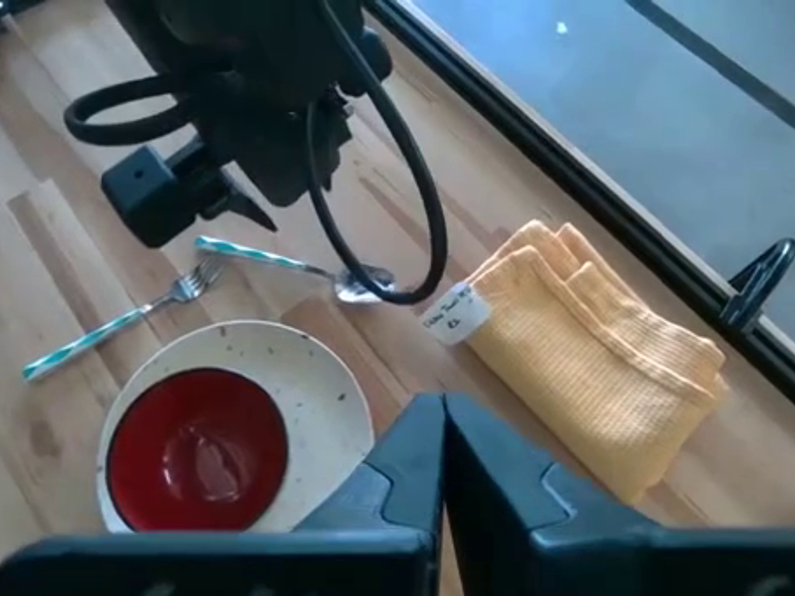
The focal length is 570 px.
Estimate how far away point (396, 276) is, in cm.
48.9
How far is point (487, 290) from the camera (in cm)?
43.4
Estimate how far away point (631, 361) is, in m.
0.42
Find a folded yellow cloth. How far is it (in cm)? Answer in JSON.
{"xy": [592, 351], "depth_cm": 43.3}
